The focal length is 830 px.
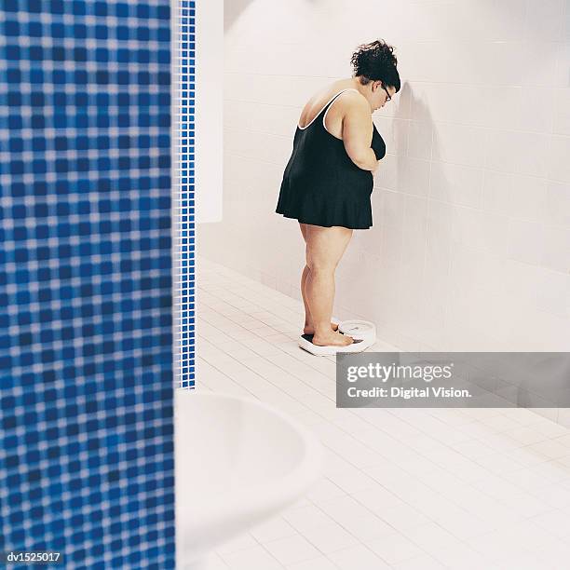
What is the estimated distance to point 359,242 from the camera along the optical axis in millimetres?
5008

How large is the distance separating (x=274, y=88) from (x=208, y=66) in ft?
10.7

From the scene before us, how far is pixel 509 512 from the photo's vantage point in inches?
119

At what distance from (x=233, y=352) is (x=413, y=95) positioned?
1722 millimetres

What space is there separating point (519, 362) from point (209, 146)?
2.13 m

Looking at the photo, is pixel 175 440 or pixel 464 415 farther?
pixel 464 415

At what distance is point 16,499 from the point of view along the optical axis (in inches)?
35.5

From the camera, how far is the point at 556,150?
3.64 metres

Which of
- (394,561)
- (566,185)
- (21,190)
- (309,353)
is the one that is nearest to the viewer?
(21,190)

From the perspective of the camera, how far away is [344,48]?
4.95 meters

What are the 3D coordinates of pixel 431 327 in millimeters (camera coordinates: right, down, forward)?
(802, 232, 4516)

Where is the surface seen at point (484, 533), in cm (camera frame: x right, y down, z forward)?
(69, 86, 287)

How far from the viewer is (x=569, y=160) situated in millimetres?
3588

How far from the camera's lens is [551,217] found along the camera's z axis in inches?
145

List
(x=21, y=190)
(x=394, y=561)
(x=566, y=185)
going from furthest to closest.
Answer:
1. (x=566, y=185)
2. (x=394, y=561)
3. (x=21, y=190)

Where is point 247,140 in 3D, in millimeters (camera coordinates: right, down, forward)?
(-277, -1063, 6062)

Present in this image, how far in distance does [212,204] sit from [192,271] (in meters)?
0.27

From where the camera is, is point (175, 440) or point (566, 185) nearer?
point (175, 440)

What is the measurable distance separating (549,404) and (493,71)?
159 centimetres

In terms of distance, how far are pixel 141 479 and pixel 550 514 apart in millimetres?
2411

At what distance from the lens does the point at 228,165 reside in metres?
6.36

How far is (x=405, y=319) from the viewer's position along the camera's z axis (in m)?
4.71

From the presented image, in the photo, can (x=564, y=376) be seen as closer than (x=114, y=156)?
No
